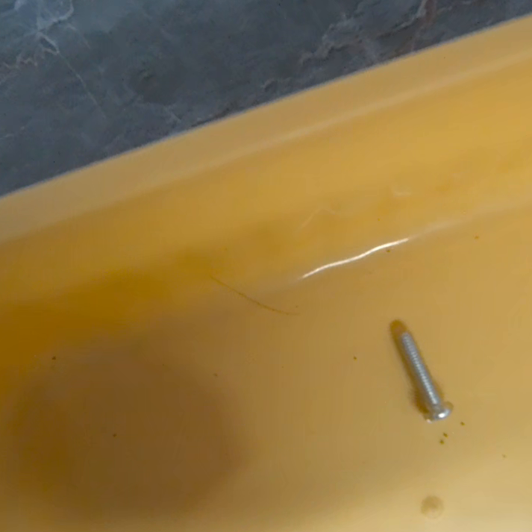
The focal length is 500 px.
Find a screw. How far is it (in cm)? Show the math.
Location: (438, 410)
Edge pixels: (391, 325), (443, 419)
Apparent size = sqrt((443 - 391)^2 + (419 - 325)^2) = 107 px
Actual size: about 2.6 cm
Depth = focal length * actual size / apparent size = 500 * 2.6 / 107 = 12.1 cm
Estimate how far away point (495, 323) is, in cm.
13.3
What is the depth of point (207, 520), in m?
0.129
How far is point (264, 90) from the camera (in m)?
0.136
